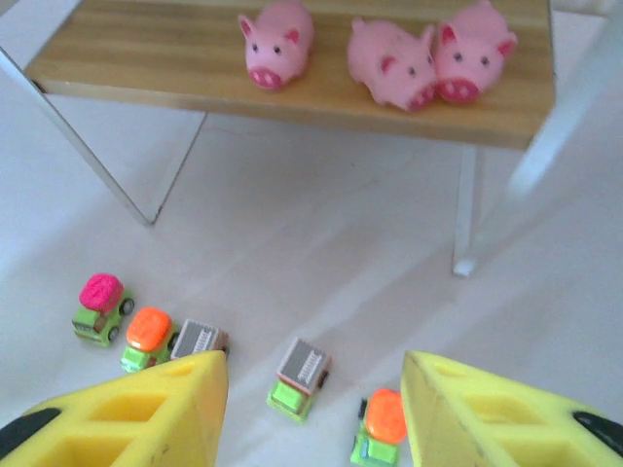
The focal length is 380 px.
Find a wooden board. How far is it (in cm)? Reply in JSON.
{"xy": [173, 53], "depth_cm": 22.0}
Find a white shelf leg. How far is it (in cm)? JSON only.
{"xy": [600, 65], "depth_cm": 13.3}
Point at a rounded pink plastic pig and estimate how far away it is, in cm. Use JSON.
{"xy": [279, 38], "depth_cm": 18.2}
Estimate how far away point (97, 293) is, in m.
0.293
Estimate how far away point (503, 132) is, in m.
0.174
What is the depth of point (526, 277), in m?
0.304
